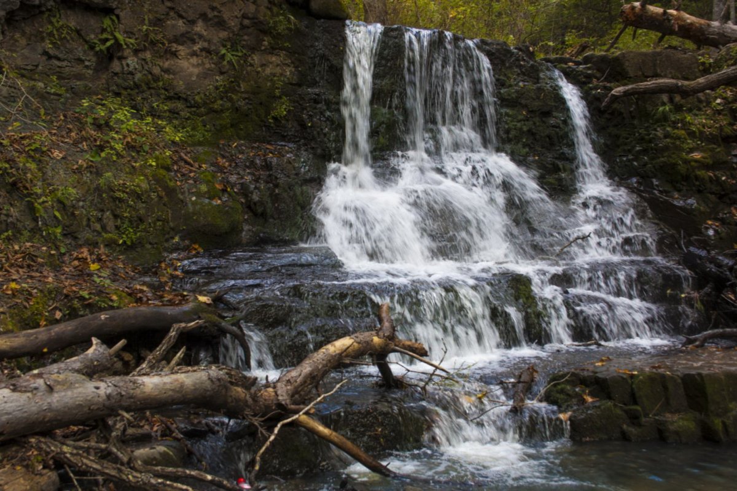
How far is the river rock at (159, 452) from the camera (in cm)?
375.8
